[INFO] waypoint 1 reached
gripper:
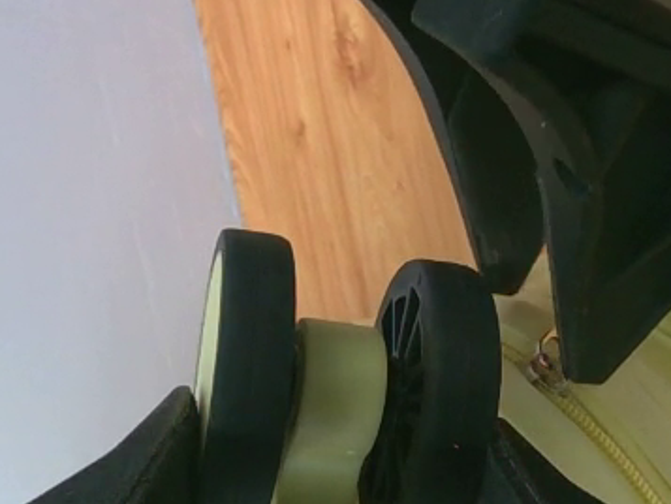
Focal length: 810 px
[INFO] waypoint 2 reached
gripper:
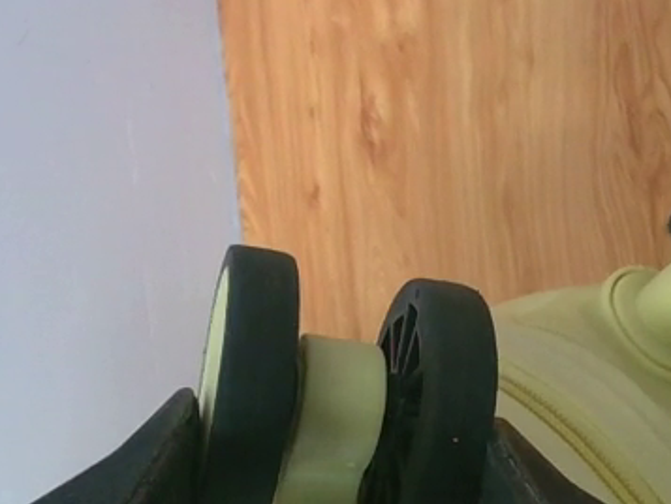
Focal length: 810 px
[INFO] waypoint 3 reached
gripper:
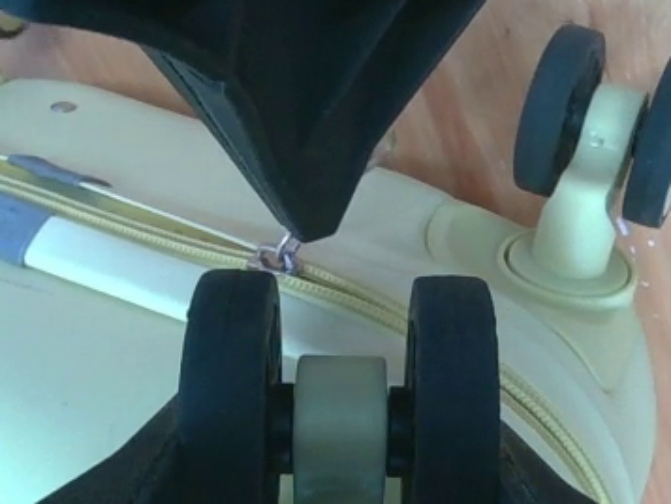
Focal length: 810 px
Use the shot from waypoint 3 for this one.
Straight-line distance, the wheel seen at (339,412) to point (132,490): 0.039 metres.
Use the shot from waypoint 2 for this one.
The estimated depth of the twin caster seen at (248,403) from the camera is 0.126 metres.
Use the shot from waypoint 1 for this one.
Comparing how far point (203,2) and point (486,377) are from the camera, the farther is point (203,2).
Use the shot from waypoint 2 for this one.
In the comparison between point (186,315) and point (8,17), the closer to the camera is point (8,17).
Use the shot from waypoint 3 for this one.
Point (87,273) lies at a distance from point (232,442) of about 0.127 metres.
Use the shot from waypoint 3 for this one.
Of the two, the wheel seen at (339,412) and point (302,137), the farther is point (302,137).
